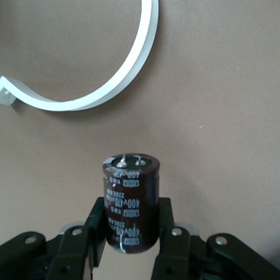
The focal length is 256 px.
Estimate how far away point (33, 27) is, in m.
0.236
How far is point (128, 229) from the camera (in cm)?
12.4
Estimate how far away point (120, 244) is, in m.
0.126
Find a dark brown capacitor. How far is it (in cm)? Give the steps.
Position in the image: (130, 191)
Endpoints: (131, 153), (131, 253)
Size in pixels = 253 - 153 = 100 px
True size ~ 5.0 cm
Distance = focal length * true size / size in pixels = 256 * 5.0 / 100 = 12.8 cm
